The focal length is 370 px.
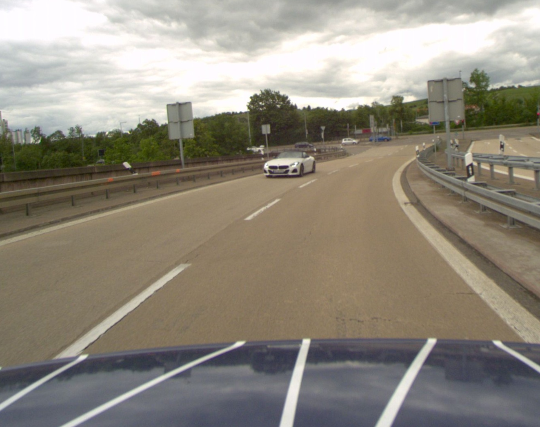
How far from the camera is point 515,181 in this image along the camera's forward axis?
399 inches

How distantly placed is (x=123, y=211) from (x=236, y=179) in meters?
8.43

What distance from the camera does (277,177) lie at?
62.9ft

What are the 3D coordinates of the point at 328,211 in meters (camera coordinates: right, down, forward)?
(1.54, -0.08, 9.49)

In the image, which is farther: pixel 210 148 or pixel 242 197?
pixel 210 148

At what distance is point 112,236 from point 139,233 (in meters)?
0.48

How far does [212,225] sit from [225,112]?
57690 mm

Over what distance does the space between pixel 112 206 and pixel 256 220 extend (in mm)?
4714

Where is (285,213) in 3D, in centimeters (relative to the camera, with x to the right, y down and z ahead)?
(43, -3, 942)

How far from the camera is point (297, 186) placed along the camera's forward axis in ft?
49.4

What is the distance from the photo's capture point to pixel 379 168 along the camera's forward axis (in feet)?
74.8

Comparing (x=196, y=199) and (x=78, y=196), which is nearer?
(x=78, y=196)

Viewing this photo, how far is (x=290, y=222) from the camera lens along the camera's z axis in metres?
8.25

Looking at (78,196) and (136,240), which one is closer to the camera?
(136,240)

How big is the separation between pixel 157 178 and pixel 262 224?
660 cm

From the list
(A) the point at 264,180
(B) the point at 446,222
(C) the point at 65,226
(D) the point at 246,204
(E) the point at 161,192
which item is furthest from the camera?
(A) the point at 264,180

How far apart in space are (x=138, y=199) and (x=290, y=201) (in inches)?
193

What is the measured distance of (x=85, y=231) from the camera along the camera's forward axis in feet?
27.2

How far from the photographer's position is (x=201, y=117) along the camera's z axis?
58.1 metres

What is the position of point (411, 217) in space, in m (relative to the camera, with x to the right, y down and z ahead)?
(3.28, 0.08, 8.37)

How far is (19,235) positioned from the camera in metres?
7.86

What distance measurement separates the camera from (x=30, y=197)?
8545mm

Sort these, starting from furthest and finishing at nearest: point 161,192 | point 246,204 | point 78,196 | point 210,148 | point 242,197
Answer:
point 210,148 → point 161,192 → point 242,197 → point 246,204 → point 78,196
